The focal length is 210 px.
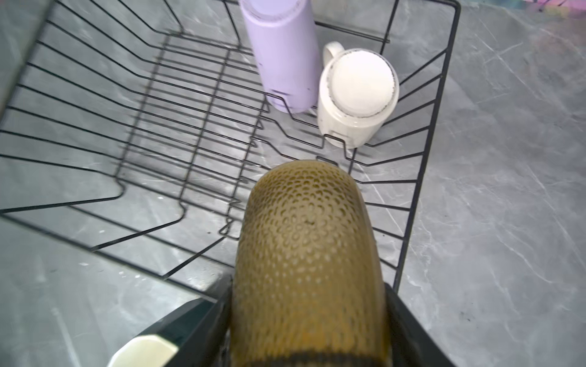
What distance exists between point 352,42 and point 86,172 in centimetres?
47.9

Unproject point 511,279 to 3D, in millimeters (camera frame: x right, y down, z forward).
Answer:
(274, 129, 275)

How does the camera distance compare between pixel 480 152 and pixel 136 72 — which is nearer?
pixel 480 152

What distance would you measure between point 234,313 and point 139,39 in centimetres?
47.6

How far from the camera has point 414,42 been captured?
0.325 m

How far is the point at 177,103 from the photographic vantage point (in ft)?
1.094

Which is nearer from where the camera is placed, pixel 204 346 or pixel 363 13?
pixel 204 346

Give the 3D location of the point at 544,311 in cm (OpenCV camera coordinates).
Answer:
(31.2, 16.7, 26.9)

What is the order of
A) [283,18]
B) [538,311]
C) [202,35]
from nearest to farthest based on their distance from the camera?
1. [283,18]
2. [538,311]
3. [202,35]

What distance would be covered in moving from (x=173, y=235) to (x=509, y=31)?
59.9cm

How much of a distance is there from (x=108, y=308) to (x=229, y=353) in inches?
15.10

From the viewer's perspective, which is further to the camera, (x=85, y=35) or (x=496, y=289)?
(x=85, y=35)

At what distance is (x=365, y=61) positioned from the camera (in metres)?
0.210

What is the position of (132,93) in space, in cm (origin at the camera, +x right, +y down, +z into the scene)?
(-29.5, -13.2, 34.6)

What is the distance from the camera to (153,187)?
324 mm

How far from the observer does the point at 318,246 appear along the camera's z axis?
7.1 cm

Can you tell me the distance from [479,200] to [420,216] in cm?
8.6

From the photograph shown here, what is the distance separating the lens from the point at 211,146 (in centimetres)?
32.4

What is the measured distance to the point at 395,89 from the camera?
208 millimetres

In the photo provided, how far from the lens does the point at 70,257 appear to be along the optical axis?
1.056ft

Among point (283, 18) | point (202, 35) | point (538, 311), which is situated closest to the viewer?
point (283, 18)

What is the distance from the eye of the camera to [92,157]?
13.31 inches

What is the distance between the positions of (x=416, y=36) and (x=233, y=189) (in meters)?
0.365
